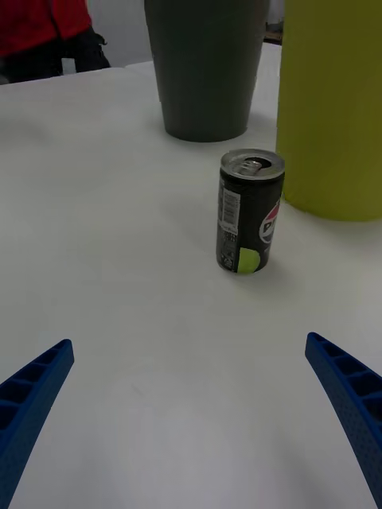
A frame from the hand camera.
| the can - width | 5.0 centimeters |
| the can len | 11.0 centimeters |
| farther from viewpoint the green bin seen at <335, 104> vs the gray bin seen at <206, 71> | The gray bin |
